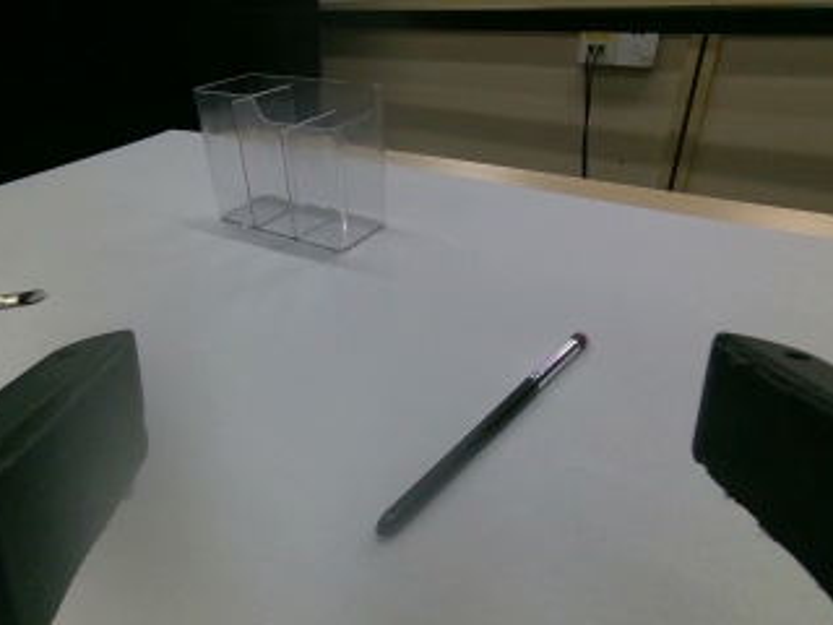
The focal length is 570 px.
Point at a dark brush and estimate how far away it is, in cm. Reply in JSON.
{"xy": [482, 433], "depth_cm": 23.3}
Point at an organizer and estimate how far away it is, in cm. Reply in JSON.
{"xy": [292, 157], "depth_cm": 36.8}
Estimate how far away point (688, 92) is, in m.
1.29
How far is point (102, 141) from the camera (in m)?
1.04
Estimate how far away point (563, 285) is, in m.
0.34
